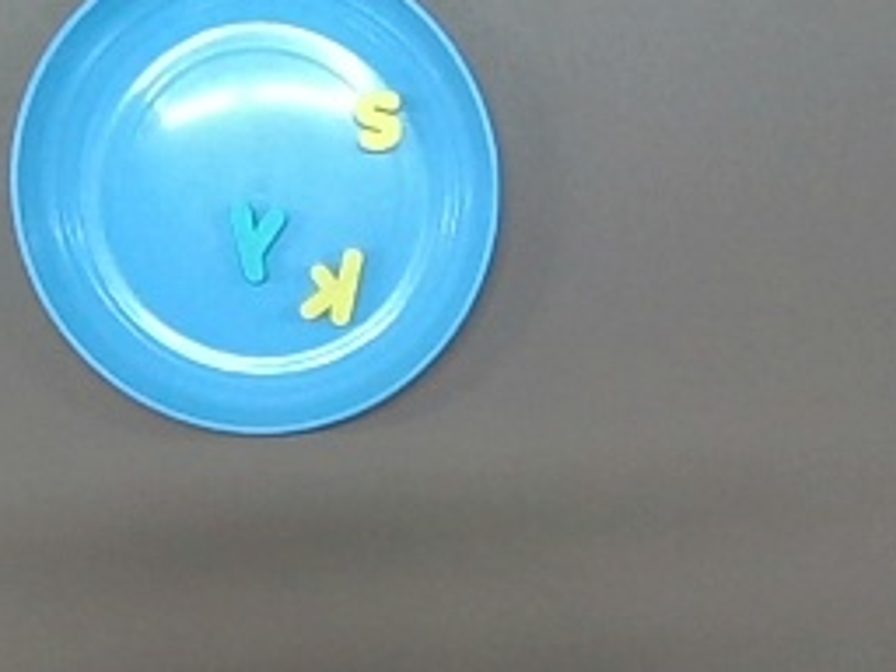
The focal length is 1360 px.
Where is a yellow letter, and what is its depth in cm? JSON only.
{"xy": [379, 110], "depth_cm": 55.9}
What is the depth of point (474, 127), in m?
0.553
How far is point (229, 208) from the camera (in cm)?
56.8
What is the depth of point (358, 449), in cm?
60.0
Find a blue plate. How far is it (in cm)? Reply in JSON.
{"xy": [253, 162], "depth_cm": 56.5}
